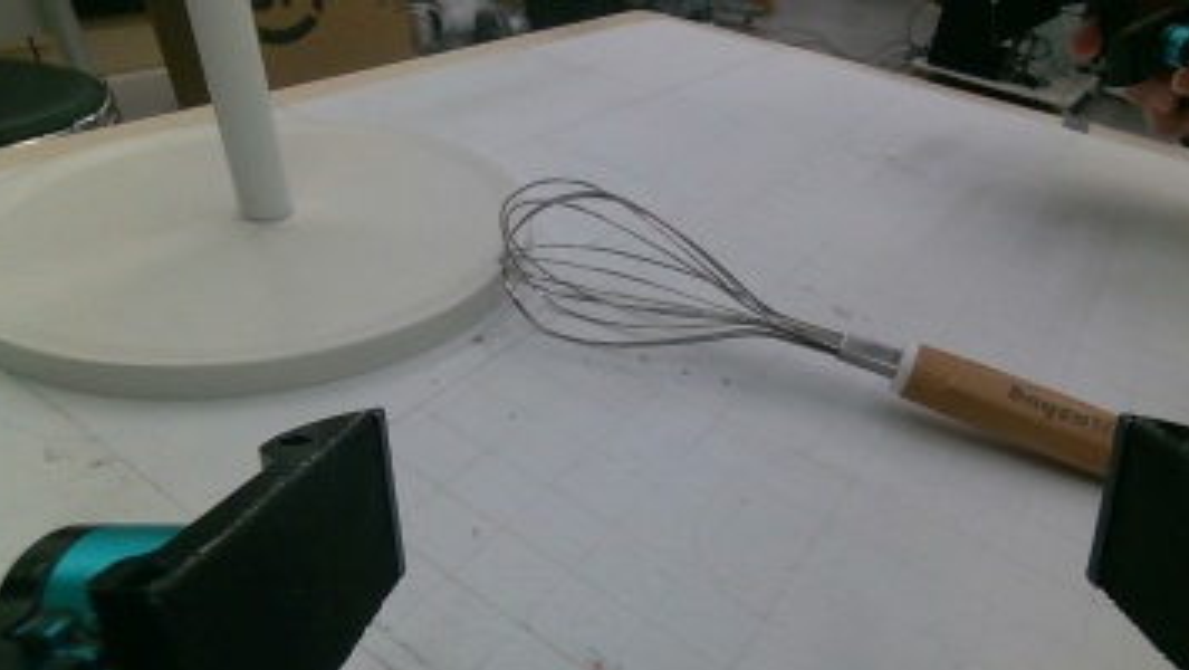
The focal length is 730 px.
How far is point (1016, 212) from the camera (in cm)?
41.2
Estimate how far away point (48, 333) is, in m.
0.22
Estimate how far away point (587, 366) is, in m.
0.25
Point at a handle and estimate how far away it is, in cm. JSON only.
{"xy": [1050, 423], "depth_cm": 23.2}
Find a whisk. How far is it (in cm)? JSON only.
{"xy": [621, 286], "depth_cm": 30.0}
